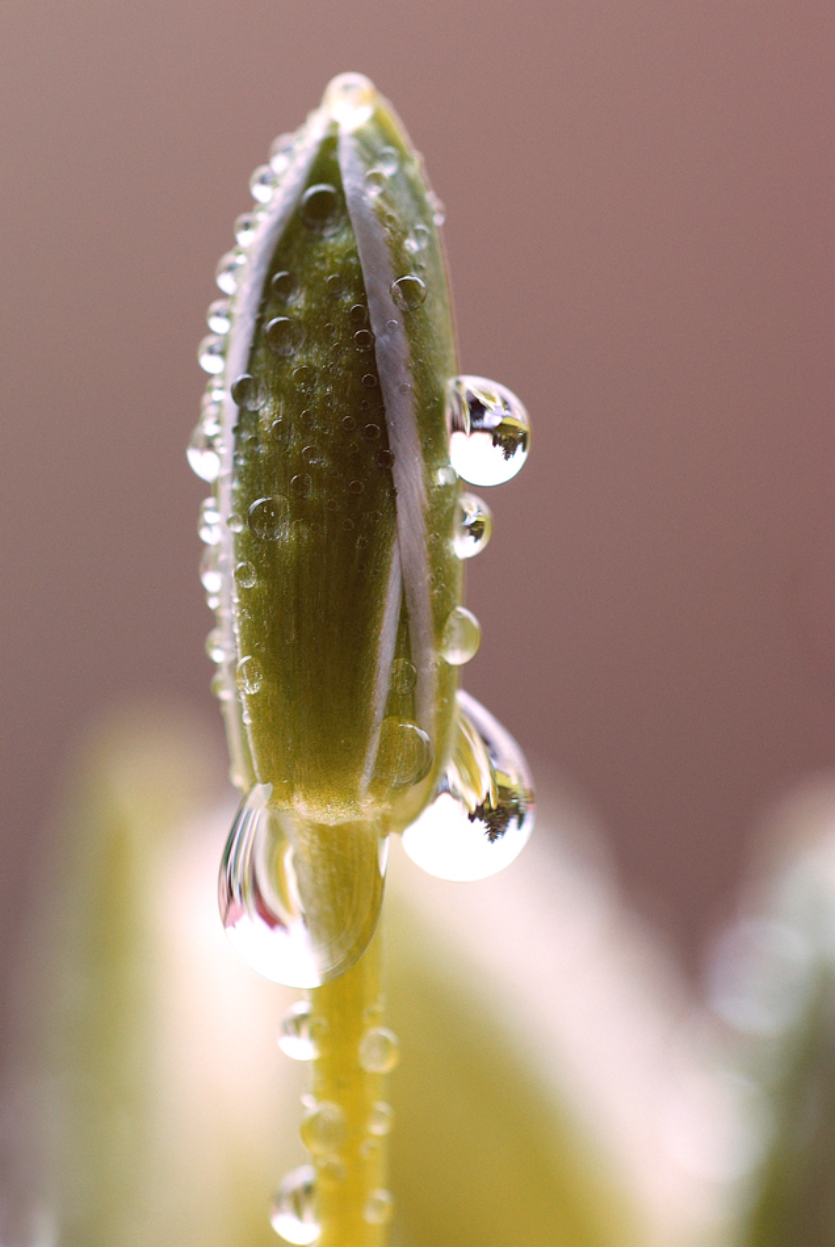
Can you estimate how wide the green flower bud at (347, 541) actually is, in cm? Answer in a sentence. I'd say 0.6 centimetres.
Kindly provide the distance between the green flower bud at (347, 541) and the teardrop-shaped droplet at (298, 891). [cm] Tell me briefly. Somewhere around 0.9 centimetres.
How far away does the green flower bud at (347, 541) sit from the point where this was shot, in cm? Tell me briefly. Depth: 4.1 centimetres.
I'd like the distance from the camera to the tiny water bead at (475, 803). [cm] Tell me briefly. Estimated at 4.6 centimetres.
